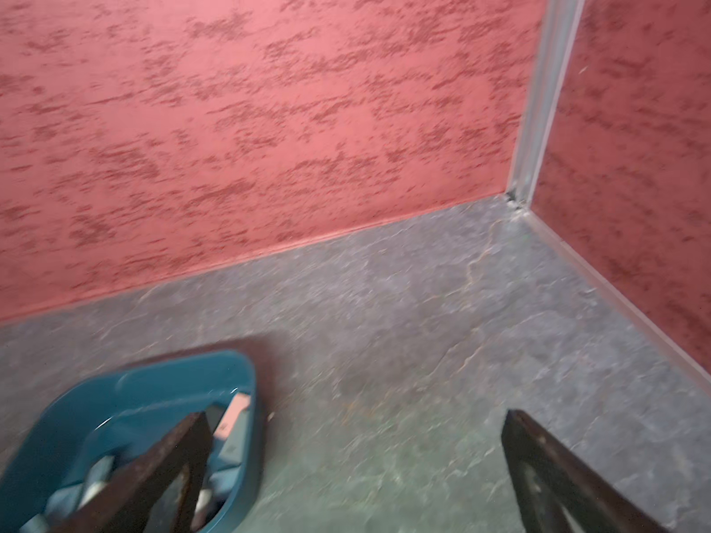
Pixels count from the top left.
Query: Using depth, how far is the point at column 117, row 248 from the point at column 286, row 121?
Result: Around 14.5 inches.
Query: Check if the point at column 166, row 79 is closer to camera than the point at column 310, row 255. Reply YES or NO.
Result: YES.
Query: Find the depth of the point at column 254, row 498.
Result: The depth is 11.7 inches.
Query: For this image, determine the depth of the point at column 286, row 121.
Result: I'd estimate 17.5 inches.
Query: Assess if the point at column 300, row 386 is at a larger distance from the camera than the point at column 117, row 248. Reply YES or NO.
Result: NO.
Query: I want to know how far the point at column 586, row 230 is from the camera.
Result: About 19.1 inches.
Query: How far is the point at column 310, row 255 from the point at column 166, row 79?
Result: Close to 12.1 inches.
